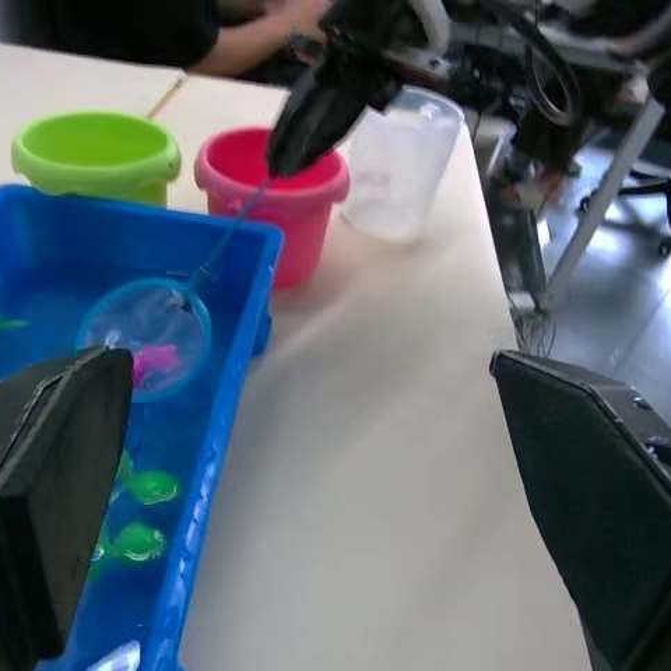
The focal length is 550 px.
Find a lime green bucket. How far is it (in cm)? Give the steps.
Pixel: (51, 160)
Edge pixels: (12, 146), (181, 162)
Size in the image = √((181 − 12)² + (162 − 146)²) = 170 px
Physical size ≈ 10.6 cm
Distance from the camera = focal length × physical size / size in the image = 550 × 10.6 / 170 = 34.3 cm
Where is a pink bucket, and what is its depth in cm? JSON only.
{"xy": [231, 164], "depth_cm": 41.9}
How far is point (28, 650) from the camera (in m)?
0.067
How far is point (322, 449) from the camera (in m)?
0.308
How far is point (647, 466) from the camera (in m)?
0.064
